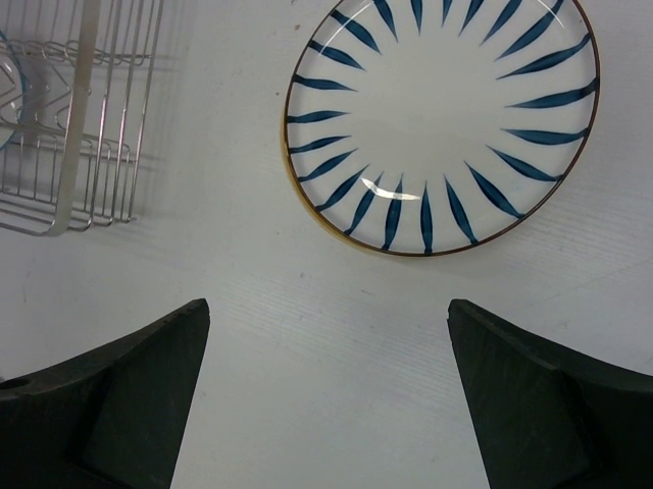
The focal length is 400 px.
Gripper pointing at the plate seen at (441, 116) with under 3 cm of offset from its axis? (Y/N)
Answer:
N
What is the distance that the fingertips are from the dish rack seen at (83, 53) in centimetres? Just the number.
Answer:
32.7
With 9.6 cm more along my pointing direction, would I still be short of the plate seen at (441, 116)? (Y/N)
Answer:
Y
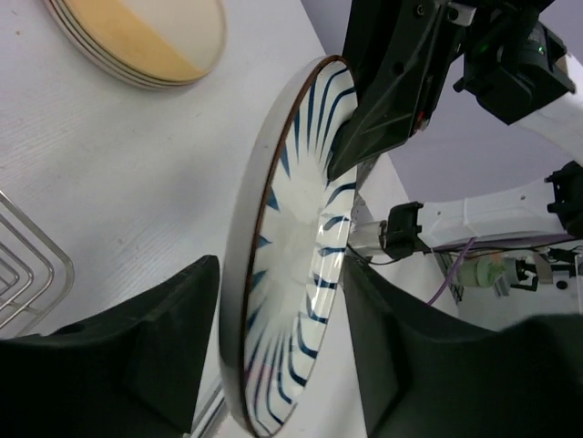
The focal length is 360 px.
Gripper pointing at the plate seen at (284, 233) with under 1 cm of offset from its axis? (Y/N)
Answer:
N
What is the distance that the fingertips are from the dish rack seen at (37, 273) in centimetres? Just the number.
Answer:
29.1
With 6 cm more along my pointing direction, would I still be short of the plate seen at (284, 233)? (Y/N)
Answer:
N
